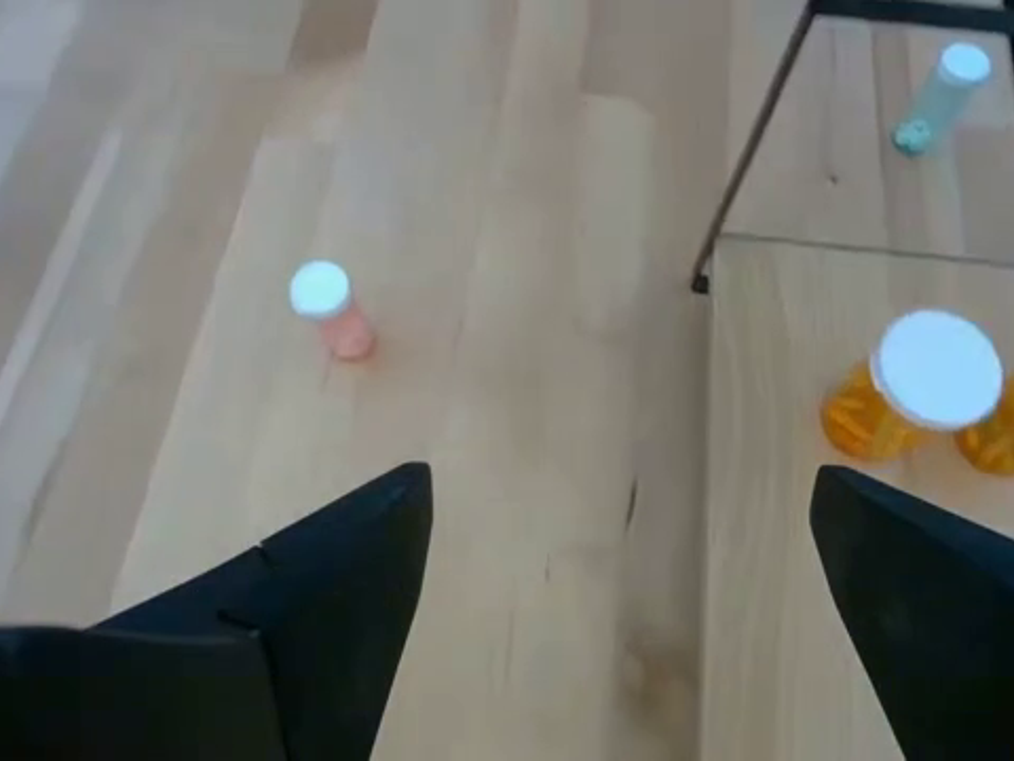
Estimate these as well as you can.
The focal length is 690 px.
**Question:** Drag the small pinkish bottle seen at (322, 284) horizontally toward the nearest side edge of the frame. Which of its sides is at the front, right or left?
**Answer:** Left

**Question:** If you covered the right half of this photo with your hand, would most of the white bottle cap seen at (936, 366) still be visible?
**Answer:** No

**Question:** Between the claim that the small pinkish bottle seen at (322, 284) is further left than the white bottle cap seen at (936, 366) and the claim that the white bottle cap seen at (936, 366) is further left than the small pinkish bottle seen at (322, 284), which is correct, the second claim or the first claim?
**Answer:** The first claim

